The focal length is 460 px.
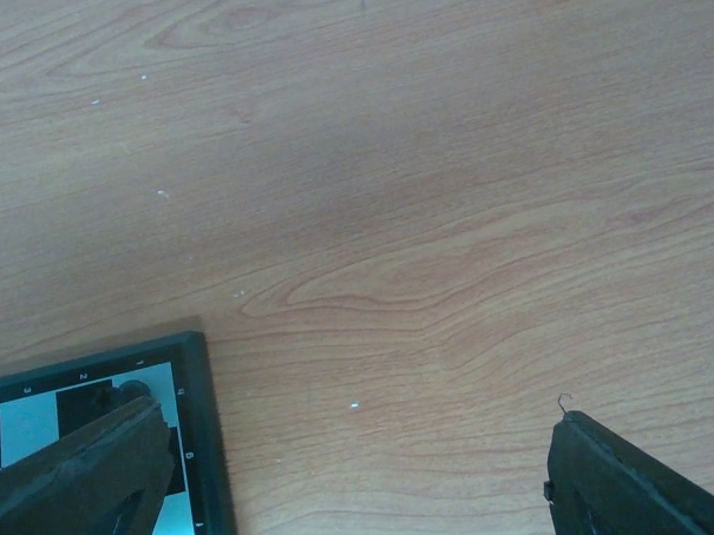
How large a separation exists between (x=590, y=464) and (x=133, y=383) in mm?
222

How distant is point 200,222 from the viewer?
10.82 inches

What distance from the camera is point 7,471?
62 mm

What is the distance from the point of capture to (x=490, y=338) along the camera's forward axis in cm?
24.5

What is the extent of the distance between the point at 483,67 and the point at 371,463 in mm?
239

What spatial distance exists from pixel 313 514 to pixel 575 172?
0.234 meters

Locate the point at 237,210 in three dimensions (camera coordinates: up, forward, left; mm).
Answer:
(34, 275, 71)

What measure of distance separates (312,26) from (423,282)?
0.603ft

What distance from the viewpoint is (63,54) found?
0.312m

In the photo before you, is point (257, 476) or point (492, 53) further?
point (492, 53)

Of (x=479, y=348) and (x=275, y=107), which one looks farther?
(x=275, y=107)

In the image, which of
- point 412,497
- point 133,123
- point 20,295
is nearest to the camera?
point 412,497

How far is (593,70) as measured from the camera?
27.6 centimetres

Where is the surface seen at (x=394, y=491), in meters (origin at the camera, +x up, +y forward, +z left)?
(-0.114, 0.232, -0.019)

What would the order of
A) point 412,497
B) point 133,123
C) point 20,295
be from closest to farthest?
1. point 412,497
2. point 20,295
3. point 133,123

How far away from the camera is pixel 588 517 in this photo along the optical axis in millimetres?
82

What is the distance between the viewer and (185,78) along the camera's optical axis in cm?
29.9

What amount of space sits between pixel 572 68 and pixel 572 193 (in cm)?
8.1

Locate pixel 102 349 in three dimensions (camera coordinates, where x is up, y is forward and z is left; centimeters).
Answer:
(-4.7, 26.2, 14.6)

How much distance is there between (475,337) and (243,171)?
0.166 metres

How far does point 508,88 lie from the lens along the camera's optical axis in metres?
0.278

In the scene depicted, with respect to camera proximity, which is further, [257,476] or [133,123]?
[133,123]

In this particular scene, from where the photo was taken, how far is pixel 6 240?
0.283m
